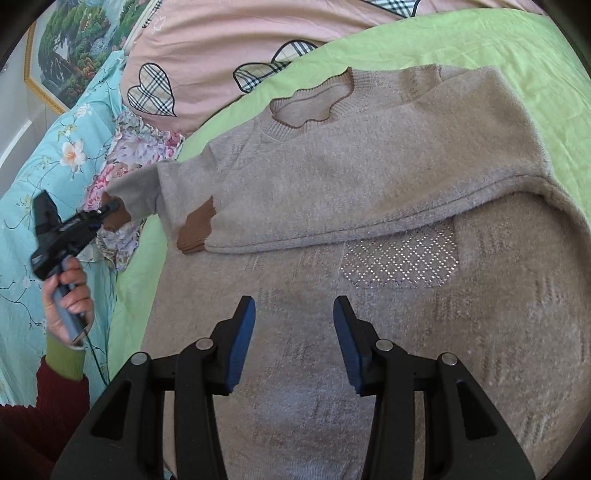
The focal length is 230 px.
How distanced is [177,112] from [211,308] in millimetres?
541

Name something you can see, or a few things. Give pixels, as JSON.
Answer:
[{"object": "green bed sheet", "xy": [480, 41]}, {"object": "pink pillow", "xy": [222, 44]}]

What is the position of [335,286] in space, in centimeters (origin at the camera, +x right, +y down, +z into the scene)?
(2.9, 3.0, 15.2)

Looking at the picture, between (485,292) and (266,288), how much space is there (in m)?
0.158

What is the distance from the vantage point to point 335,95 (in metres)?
0.244

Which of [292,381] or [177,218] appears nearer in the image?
[292,381]

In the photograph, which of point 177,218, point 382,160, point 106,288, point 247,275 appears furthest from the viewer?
point 106,288

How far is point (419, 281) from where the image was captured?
121 mm

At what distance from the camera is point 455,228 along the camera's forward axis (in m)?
0.118

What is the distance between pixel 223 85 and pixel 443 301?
1.805 feet

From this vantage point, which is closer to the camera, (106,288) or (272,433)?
(272,433)

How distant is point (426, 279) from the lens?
0.388ft

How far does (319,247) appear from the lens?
17.5cm

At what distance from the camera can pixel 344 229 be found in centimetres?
16.4

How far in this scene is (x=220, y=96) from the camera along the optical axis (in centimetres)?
43.5

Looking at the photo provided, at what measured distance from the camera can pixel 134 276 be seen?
0.418 metres

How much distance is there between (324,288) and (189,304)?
167 millimetres

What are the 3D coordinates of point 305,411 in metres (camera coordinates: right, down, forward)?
(0.008, 0.107, 0.116)
